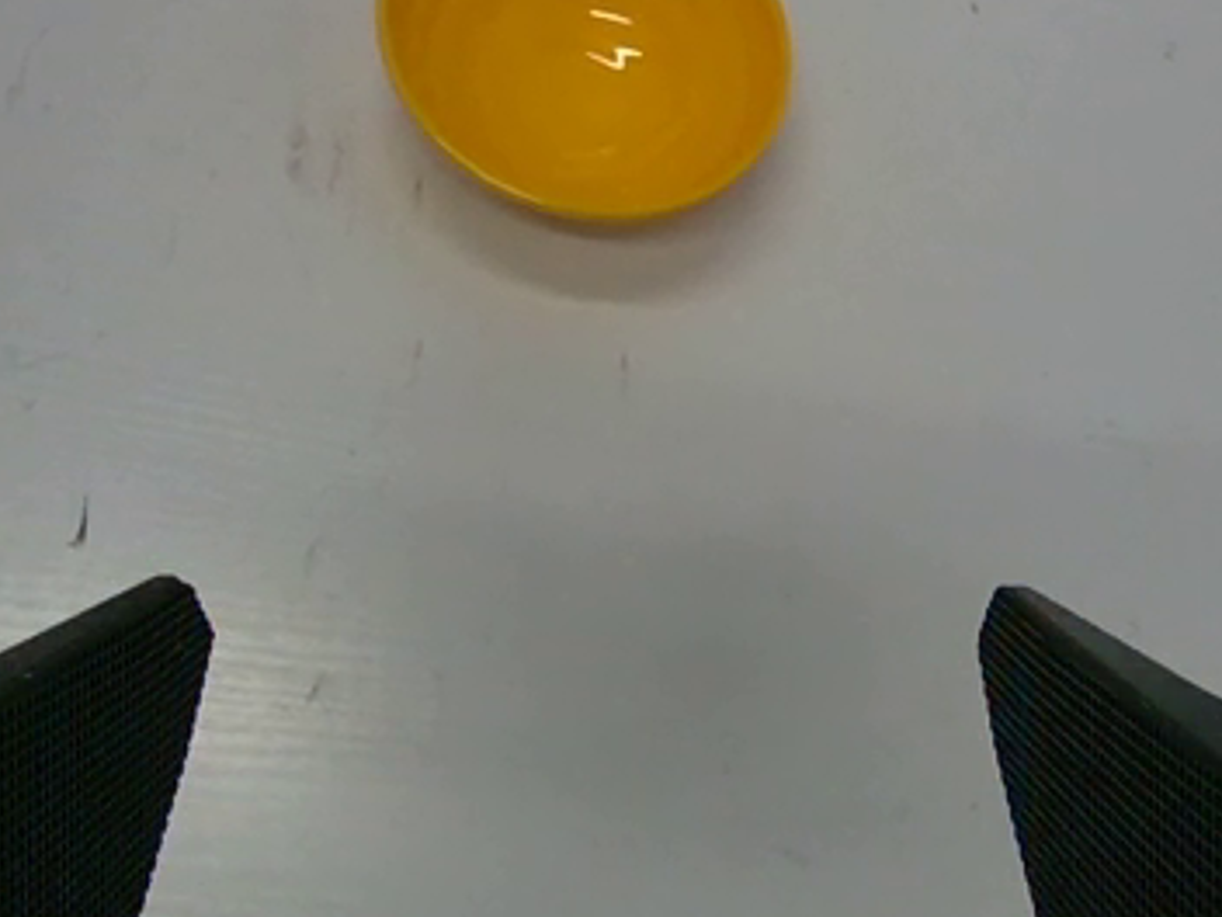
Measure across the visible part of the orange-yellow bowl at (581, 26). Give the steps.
True size ≈ 12.6 cm
Opposite edges: (380, 39), (786, 39)
Size in pixels = 786 − 380 = 406 px
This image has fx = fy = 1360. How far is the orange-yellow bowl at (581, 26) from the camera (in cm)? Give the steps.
Distance = focal length × true size / size in pixels = 1360 × 12.6 / 406 = 42.2 cm
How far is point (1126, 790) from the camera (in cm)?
10.6
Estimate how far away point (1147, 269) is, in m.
0.48
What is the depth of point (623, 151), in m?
0.43
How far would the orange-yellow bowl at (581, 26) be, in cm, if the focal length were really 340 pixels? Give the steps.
Distance = focal length × true size / size in pixels = 340 × 12.6 / 406 = 10.6 cm
